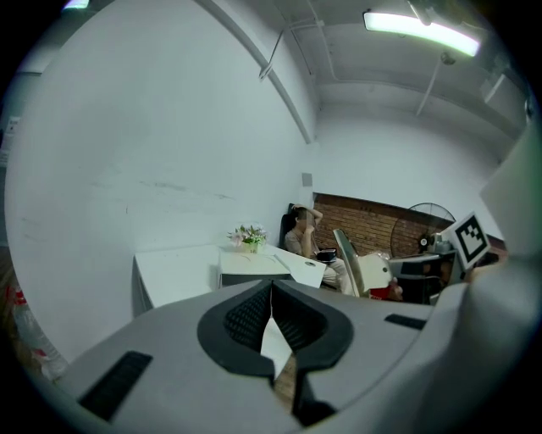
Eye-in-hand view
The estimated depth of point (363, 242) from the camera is 67.5 inches.
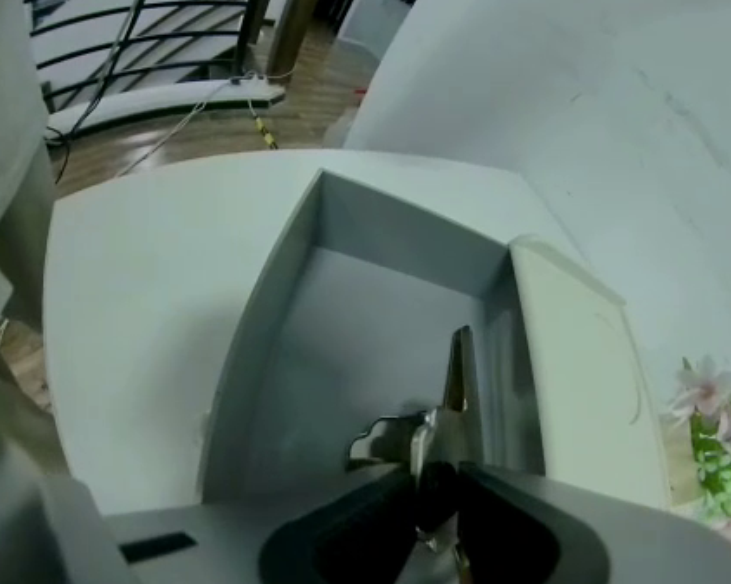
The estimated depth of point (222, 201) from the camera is 7.2 inches.
